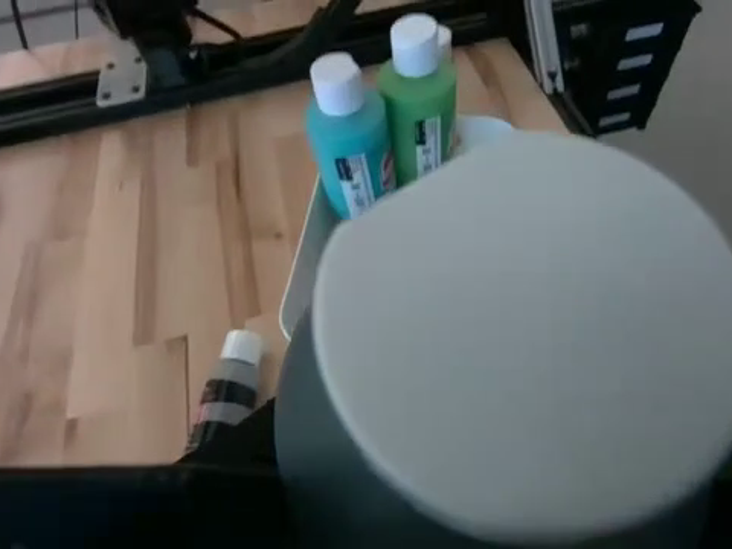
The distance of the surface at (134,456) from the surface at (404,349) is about 13.7 in.
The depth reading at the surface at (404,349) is 2.0 in.
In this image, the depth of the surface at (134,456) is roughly 13.4 in.
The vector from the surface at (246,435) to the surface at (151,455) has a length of 12.4 in.
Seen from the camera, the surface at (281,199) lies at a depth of 17.8 in.
